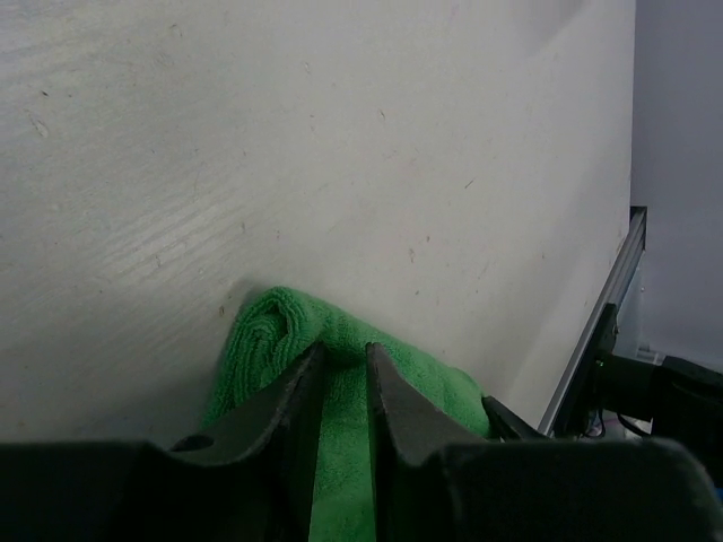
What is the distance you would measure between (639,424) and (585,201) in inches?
10.35

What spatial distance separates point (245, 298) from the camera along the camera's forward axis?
0.464 feet

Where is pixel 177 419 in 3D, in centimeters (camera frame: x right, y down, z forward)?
(-5.6, 4.3, 12.9)

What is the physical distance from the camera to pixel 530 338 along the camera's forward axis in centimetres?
35.7

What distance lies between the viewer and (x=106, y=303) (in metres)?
0.11

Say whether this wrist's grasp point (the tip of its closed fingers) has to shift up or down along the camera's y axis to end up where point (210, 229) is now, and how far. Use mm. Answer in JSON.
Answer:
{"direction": "up", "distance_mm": 38}

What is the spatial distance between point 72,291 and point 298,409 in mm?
62

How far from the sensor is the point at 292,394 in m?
0.10

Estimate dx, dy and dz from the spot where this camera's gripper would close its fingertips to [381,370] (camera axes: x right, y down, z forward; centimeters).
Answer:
(1.1, 0.0, -3.5)

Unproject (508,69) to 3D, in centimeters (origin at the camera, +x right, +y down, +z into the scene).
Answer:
(8.3, -12.2, 26.0)

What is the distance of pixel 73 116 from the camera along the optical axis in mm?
98

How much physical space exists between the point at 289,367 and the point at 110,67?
8.5cm

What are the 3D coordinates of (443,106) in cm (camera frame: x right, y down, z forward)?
(3.6, -8.1, 21.2)

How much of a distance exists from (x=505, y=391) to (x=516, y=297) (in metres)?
0.07

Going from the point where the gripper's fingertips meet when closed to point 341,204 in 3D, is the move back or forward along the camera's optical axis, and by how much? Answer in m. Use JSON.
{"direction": "forward", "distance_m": 0.020}

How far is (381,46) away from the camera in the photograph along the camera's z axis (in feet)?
0.57

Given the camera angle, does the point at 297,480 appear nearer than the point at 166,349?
Yes

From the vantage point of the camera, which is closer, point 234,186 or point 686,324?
point 234,186

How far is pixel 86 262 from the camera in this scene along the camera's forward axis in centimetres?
10.5

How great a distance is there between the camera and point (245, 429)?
0.258 feet

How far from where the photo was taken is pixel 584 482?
3.2 centimetres

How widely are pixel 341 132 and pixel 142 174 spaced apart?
0.247 feet

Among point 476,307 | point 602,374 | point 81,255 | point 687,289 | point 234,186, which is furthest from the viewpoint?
point 687,289

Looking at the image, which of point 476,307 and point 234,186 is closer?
point 234,186

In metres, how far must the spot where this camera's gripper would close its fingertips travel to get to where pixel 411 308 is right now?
0.07

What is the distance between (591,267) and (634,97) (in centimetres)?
25.9

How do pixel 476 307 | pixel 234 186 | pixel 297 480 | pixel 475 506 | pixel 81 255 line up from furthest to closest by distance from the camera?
pixel 476 307 → pixel 234 186 → pixel 81 255 → pixel 297 480 → pixel 475 506
